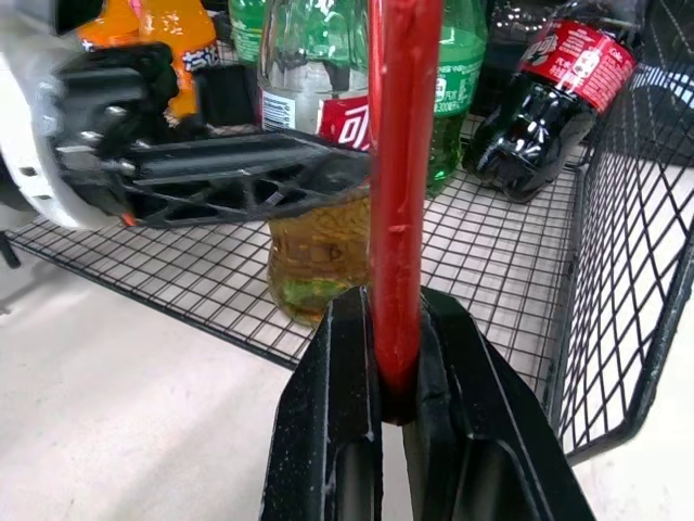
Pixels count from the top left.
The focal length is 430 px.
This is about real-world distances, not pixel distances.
As the crow flies, point (255, 446) to point (335, 257) is 0.081m.
Weighing point (552, 200) against the dark cola bottle at pixel (548, 91) for camera distance, the nearer is the dark cola bottle at pixel (548, 91).
The scene depth at point (172, 32) is 0.331m.
